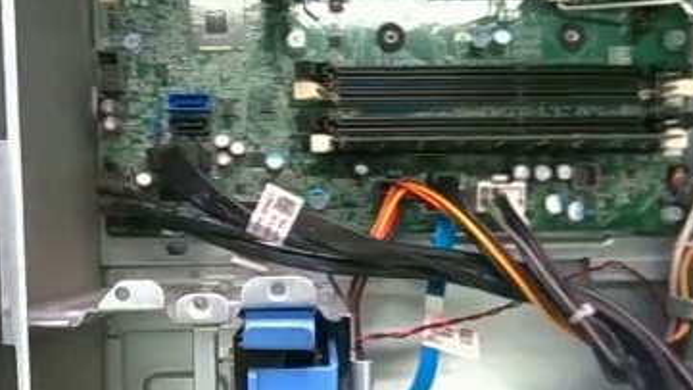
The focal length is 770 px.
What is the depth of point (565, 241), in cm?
32.1
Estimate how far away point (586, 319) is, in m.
0.263
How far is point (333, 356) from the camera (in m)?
0.184
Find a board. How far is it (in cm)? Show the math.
Location: (183, 25)
Edges: (96, 30), (690, 30)
Apparent size = 690 − 96 = 594 px
Actual size ≈ 24.5 cm
Depth = focal length × actual size / apparent size = 770 × 24.5 / 594 = 31.8 cm
